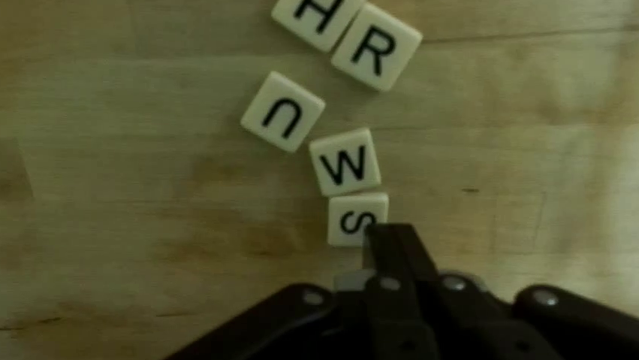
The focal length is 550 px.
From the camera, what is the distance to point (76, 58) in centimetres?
15.5

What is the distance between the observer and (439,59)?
15.8cm

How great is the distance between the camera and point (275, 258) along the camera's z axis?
189 mm

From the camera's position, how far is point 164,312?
0.199 m

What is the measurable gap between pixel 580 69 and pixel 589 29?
1.1cm

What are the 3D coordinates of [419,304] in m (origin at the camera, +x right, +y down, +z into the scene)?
(0.022, 0.028, 0.125)

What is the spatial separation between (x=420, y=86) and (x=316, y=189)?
4.5 centimetres

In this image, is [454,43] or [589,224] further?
[589,224]

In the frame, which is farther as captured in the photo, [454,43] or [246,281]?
[246,281]

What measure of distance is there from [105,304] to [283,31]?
0.119 metres

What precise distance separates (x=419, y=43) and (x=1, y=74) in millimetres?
119

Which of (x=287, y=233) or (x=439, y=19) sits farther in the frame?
(x=287, y=233)

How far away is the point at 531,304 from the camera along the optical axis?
12.0cm

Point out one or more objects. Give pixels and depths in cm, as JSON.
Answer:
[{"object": "squarish cream tile", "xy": [354, 222], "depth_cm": 17.9}]

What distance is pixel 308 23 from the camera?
14.8cm

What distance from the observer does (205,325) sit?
7.97 inches

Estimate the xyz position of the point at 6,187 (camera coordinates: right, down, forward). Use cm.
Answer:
(-10.2, 0.2, 17.4)

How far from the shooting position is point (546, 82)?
162mm
